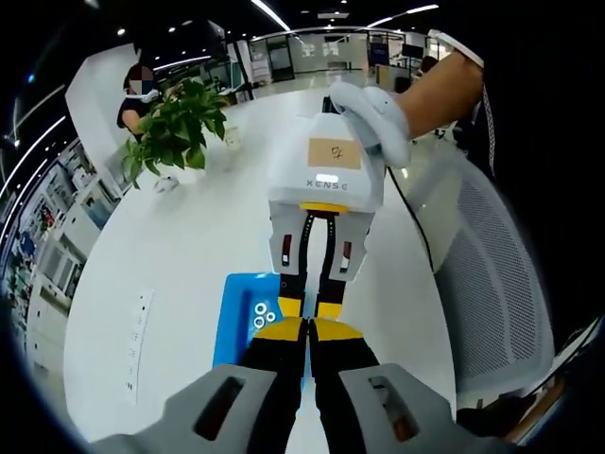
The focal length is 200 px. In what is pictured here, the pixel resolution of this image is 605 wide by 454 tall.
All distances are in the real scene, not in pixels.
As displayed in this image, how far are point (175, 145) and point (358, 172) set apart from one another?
0.56 m

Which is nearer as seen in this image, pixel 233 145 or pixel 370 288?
pixel 370 288

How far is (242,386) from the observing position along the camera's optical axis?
49mm

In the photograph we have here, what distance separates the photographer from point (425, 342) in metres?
0.22

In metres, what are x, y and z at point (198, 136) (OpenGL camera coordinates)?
(-0.309, 0.259, -0.467)

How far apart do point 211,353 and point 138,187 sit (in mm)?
497

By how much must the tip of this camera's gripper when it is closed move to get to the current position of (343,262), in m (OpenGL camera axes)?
(0.028, 0.029, -0.048)

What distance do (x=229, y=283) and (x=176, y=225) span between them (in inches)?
12.59

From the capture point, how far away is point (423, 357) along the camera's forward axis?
0.21 meters

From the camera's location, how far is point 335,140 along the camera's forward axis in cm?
9.1

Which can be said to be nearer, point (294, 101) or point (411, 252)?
point (411, 252)

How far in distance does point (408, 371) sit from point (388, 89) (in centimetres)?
540.1

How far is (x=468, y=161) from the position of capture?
25.5cm

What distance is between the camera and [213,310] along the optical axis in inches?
12.00

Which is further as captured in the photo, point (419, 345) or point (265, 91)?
point (265, 91)

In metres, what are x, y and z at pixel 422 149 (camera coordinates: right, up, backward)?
(1.309, 0.879, -1.865)

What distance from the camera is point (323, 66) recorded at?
420.5 cm

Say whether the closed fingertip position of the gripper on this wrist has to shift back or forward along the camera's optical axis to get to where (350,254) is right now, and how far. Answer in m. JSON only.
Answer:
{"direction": "forward", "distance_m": 0.047}

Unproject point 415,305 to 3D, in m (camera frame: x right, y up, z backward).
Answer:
(0.172, -0.123, -0.264)

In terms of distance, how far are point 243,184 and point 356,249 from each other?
45.2cm

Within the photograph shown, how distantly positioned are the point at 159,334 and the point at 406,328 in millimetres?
446

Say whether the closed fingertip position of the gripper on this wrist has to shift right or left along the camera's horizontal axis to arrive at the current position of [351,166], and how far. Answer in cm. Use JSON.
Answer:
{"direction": "right", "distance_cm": 1.8}

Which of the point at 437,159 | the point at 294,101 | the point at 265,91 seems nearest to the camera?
the point at 437,159

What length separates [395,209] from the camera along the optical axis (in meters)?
0.40

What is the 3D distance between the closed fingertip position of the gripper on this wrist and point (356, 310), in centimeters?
19.1

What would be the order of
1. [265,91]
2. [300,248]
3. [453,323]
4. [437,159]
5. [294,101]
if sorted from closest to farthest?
[300,248], [453,323], [437,159], [294,101], [265,91]

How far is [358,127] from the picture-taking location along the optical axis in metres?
0.10
